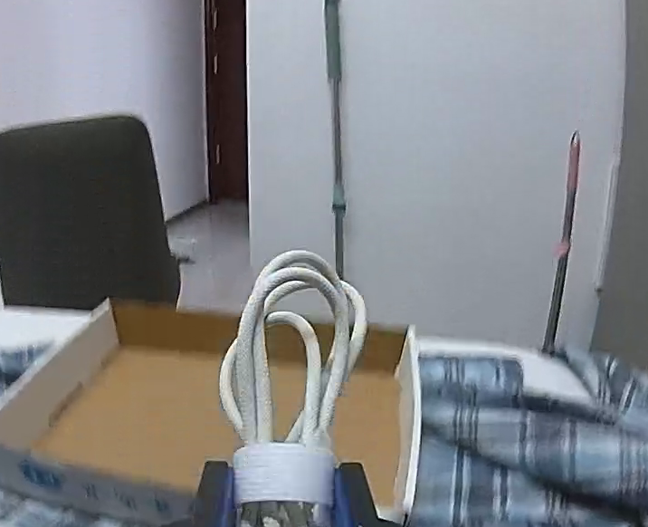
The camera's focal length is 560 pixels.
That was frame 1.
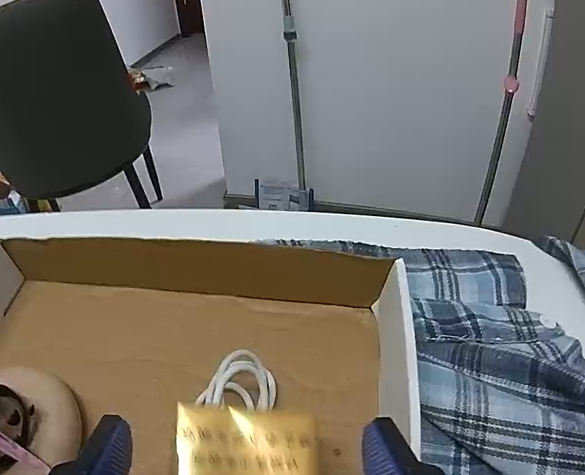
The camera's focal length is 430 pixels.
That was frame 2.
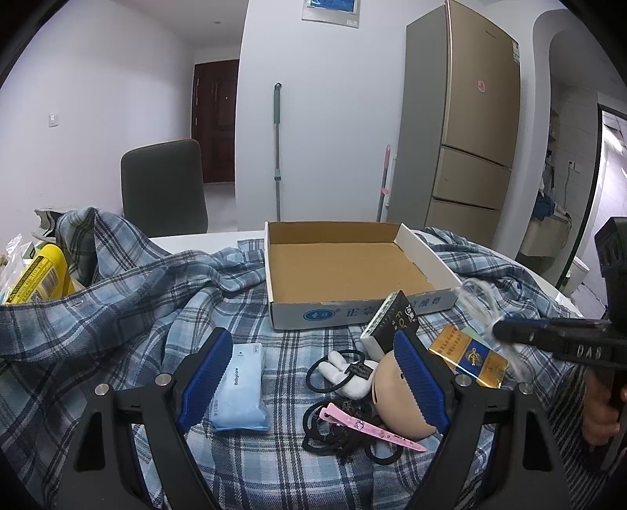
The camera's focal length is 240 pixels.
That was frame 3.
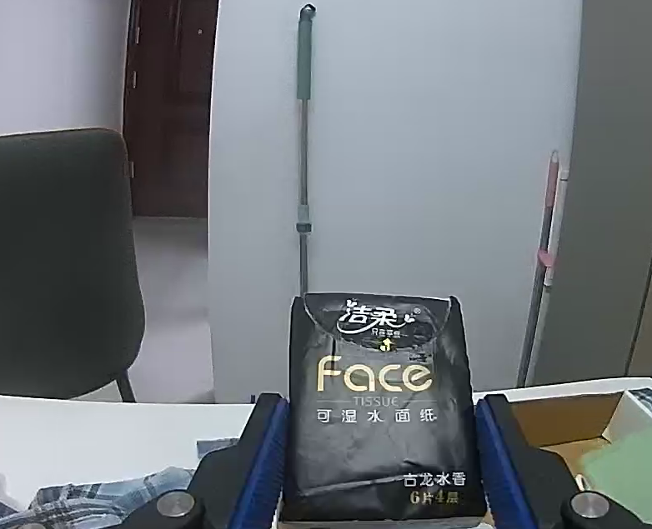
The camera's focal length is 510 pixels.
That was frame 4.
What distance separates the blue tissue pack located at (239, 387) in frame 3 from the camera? Around 6.0 inches.
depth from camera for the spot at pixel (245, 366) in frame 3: Around 6.7 inches.
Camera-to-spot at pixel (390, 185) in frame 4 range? Around 51.0 inches.
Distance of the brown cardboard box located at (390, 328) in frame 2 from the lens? Around 7.5 inches.
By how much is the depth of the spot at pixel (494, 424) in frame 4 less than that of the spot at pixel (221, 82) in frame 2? 44.3 inches.
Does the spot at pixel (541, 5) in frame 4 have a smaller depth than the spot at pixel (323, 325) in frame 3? No.
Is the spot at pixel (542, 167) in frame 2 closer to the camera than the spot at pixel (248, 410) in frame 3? No.
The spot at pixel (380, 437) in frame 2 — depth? Around 3.9 inches.
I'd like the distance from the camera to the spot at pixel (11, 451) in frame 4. Around 11.2 inches.
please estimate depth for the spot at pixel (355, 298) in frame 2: Around 8.7 inches.
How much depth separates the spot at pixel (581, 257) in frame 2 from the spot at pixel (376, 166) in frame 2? Around 41.8 inches.
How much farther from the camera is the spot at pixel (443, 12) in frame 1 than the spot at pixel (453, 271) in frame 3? 34.5 inches.
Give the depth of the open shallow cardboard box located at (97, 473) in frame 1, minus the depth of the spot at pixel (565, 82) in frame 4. -38.3 inches.
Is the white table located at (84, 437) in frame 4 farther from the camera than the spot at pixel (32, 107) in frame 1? No.
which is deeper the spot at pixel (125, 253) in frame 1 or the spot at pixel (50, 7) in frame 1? The spot at pixel (50, 7) in frame 1.
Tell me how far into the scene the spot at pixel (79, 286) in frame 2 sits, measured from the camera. Around 9.5 inches.
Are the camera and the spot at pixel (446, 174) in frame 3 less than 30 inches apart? No.
